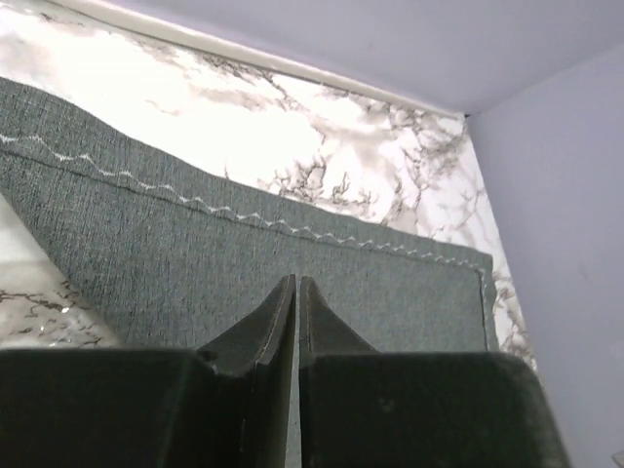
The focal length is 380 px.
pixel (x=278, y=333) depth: 9.7 centimetres.
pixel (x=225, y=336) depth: 8.9 centimetres.
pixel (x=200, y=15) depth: 25.6 centimetres.
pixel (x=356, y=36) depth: 31.9 centimetres.
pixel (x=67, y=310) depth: 17.1 centimetres.
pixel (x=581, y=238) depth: 49.0 centimetres.
